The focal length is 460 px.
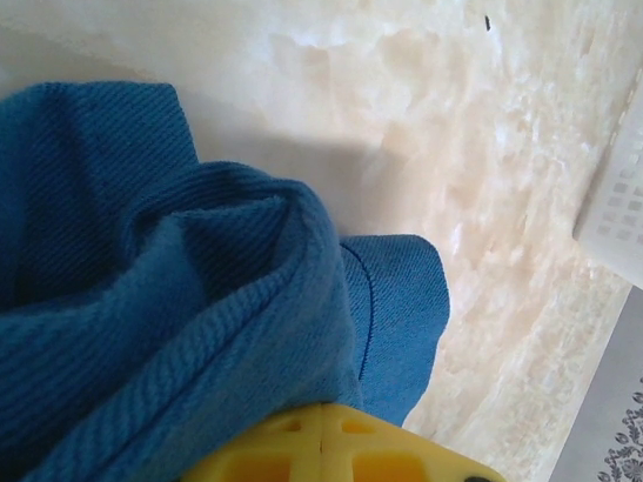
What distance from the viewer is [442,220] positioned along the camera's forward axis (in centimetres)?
22.5

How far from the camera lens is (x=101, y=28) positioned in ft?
0.347

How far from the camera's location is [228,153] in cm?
13.7

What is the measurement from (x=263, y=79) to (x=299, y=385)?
0.309 ft

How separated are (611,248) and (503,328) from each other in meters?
0.098

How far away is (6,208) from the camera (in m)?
0.091

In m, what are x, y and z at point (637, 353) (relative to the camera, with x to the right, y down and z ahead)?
(0.409, 0.145, 0.589)

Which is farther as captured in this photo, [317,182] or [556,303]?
[556,303]

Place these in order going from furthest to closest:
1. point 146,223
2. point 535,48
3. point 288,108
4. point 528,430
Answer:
point 528,430
point 535,48
point 288,108
point 146,223

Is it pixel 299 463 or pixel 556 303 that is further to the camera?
pixel 556 303

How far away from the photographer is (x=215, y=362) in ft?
0.197

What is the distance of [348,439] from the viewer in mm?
74

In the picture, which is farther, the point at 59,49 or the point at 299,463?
the point at 59,49

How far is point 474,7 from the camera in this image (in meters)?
0.192

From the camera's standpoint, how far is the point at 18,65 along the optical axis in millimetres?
97

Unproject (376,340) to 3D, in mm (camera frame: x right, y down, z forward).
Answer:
(16, 29, 136)

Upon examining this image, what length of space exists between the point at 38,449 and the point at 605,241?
36.8 centimetres

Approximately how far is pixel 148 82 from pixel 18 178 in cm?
4.0

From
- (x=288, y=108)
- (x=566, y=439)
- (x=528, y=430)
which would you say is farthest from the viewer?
(x=566, y=439)

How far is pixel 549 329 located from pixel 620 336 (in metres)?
0.298

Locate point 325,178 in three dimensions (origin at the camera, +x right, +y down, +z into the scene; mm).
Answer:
(1, -22, 165)

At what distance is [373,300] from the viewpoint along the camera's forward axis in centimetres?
13.4

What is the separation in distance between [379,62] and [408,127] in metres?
0.031
